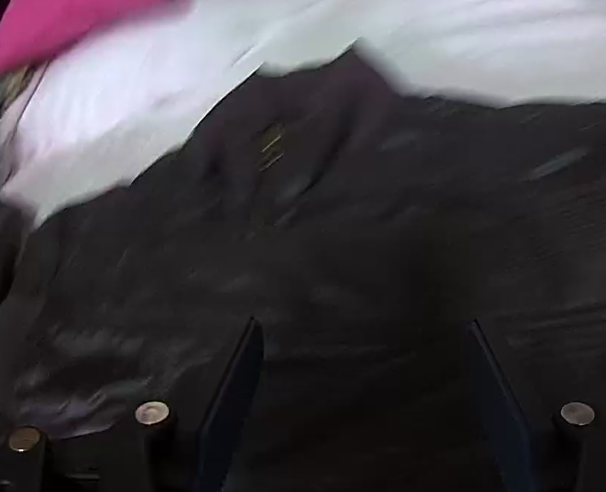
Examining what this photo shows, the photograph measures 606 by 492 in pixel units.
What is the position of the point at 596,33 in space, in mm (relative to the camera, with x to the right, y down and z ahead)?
(226, -163, 273)

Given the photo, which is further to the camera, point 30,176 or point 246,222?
point 30,176

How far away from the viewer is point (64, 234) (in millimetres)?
350

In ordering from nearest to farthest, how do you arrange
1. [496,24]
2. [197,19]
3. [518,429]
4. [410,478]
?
[518,429], [410,478], [496,24], [197,19]

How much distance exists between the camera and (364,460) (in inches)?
6.20

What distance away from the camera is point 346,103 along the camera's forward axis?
0.295 metres

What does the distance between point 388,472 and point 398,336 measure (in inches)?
2.22

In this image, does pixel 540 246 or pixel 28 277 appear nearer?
pixel 540 246

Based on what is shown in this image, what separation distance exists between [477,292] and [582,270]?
0.044m

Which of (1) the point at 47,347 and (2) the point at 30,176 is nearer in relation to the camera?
(1) the point at 47,347

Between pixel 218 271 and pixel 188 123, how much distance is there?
22.9 cm

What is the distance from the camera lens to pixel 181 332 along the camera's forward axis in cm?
23.3

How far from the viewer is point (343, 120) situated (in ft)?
0.932

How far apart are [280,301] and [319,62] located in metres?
0.262

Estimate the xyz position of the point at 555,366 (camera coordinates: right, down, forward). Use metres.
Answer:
(0.086, 0.044, 0.138)

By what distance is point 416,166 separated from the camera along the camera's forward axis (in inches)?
9.32

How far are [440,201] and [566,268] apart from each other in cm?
7.4

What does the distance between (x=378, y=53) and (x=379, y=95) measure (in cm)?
10.1

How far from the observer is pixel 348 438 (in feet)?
0.541

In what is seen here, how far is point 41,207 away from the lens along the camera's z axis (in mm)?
436

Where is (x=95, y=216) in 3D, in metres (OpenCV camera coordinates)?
(-0.171, -0.021, 0.349)

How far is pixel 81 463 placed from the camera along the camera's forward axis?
0.073 meters

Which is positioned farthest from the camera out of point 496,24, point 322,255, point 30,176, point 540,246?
point 30,176
